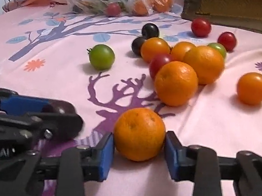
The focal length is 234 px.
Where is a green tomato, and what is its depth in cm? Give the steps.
Pixel: (101, 56)
Edges: (88, 59), (114, 55)
Span in pixels = √((114 − 88)² + (59 − 55)²) = 26 px
Physical span ≈ 3.0 cm
Depth = focal length × physical span ÷ span in pixels = 234 × 3.0 ÷ 26 = 27.0 cm
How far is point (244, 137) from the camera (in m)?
0.163
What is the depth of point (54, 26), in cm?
43.0
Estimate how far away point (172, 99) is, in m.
0.194
